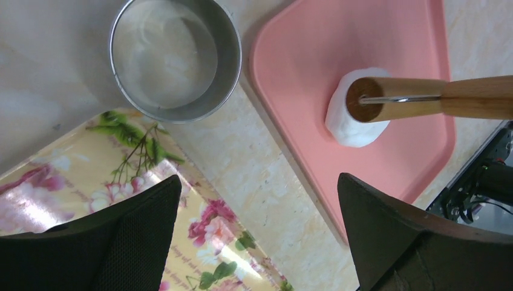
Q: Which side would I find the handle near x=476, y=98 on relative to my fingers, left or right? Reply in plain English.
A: In the photo, the handle near x=476, y=98 is found to the right of the gripper.
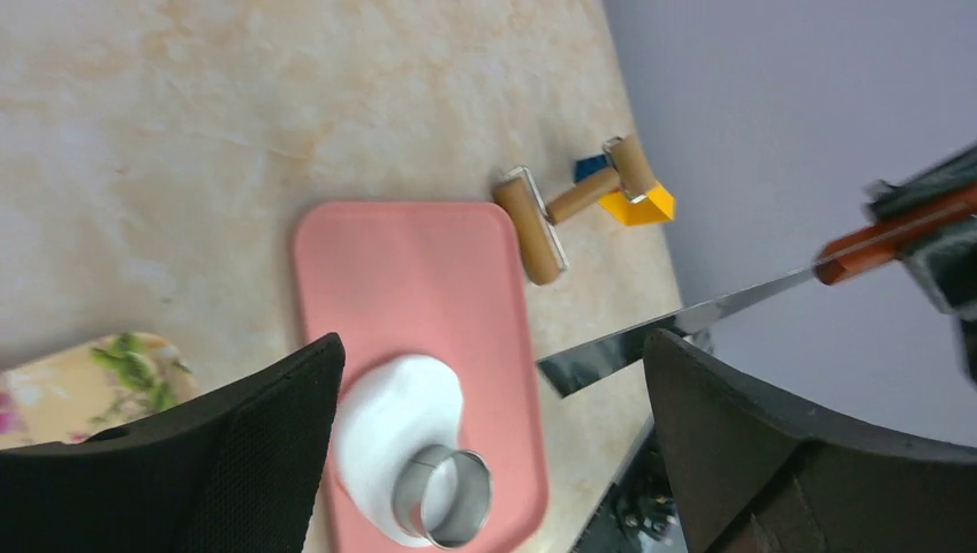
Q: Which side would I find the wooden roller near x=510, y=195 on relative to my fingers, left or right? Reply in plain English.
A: In the photo, the wooden roller near x=510, y=195 is found to the right of the gripper.
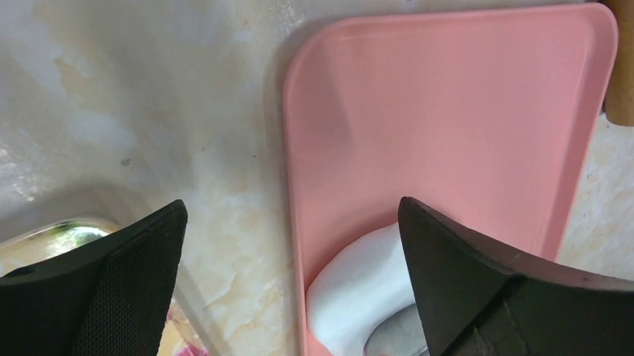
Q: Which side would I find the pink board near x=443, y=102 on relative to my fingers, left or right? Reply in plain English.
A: In the photo, the pink board near x=443, y=102 is found to the right of the gripper.
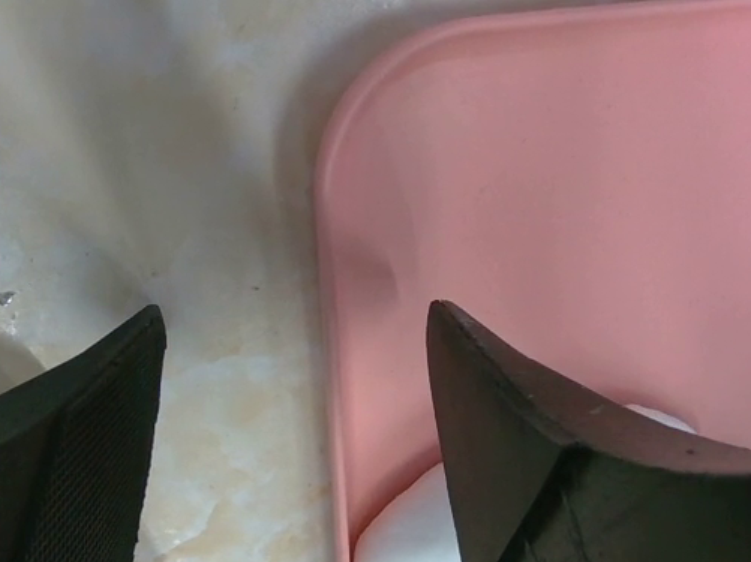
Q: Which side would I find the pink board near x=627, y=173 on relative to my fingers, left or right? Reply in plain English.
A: In the photo, the pink board near x=627, y=173 is found to the right of the gripper.
